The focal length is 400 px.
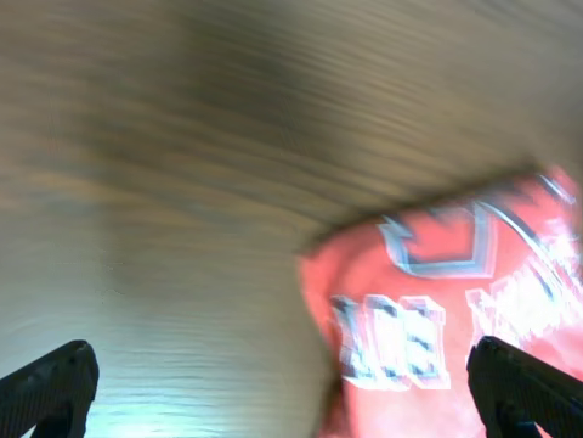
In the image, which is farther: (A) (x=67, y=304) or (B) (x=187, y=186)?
(B) (x=187, y=186)

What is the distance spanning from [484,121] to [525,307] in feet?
0.457

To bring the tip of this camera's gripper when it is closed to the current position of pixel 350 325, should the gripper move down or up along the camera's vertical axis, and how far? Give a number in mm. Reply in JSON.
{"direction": "down", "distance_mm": 27}

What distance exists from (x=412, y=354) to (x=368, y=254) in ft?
0.208

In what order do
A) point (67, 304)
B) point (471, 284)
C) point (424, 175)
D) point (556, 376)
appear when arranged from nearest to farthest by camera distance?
1. point (556, 376)
2. point (67, 304)
3. point (471, 284)
4. point (424, 175)

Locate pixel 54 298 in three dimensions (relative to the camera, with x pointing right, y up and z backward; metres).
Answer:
(-0.118, -0.039, -0.191)

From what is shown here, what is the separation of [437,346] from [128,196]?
0.647 ft

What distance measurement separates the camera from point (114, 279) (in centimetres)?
20.2

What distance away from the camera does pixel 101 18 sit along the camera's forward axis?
0.209 metres

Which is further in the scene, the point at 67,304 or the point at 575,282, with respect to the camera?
the point at 575,282

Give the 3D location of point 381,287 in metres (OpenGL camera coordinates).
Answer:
(0.052, -0.040, -0.228)

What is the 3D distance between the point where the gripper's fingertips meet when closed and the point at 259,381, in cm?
14.3

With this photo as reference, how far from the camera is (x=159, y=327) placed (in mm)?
208

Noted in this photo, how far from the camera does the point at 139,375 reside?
202mm

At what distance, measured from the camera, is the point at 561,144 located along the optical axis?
0.333 m

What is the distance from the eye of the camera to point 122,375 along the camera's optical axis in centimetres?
19.9

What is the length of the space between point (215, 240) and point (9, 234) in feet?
0.330

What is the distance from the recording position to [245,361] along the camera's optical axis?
8.76 inches

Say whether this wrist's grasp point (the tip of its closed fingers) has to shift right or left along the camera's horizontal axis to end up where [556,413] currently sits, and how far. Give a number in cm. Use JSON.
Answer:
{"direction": "right", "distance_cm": 4.8}

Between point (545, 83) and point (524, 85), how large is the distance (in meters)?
0.026

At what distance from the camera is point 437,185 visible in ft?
0.925

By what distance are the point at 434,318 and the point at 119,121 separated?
21.1 centimetres

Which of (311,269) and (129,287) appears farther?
(311,269)

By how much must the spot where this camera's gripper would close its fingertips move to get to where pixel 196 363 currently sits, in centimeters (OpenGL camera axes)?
(-4.9, -4.4, -11.8)

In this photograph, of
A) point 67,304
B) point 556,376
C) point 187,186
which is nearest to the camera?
point 556,376

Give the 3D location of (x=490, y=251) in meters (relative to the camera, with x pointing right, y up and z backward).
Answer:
(0.126, -0.021, -0.253)

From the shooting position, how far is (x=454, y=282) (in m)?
0.242
